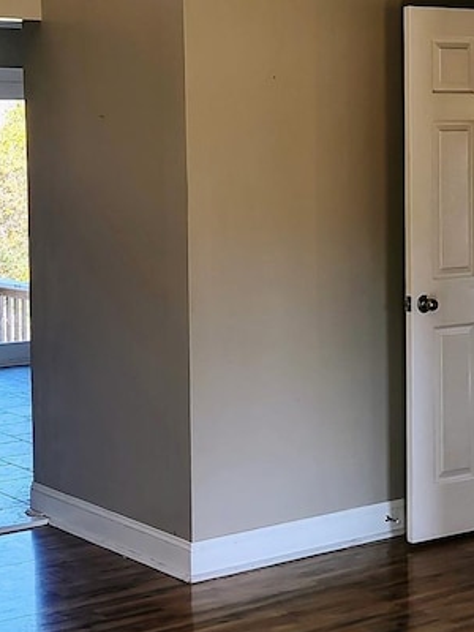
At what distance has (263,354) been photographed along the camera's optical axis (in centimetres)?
489

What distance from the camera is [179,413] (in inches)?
187

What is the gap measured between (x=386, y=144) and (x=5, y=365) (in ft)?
16.9

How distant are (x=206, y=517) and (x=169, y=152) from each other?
1.30 m

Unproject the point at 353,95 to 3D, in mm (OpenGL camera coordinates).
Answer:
(440, 836, -5019)

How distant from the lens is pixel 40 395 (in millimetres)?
5533

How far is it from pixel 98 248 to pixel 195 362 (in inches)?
27.2

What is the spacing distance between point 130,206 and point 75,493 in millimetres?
1238

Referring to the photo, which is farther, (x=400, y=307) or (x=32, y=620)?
(x=400, y=307)

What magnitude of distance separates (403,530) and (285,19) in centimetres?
204

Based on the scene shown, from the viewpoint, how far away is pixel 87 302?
517 cm

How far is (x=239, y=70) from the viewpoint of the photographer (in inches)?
185

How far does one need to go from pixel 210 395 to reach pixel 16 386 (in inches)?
171

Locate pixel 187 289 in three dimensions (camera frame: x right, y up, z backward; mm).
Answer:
(-173, 92, -4657)

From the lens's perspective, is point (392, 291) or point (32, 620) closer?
point (32, 620)

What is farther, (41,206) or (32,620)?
(41,206)

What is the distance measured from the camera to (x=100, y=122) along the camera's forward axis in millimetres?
5014

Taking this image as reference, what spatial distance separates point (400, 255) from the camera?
5.25m

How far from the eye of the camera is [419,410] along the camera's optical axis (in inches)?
198

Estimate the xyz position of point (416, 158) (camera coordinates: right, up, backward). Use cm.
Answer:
(67, 58, -492)

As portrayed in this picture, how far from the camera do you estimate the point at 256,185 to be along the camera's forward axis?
4.80 metres
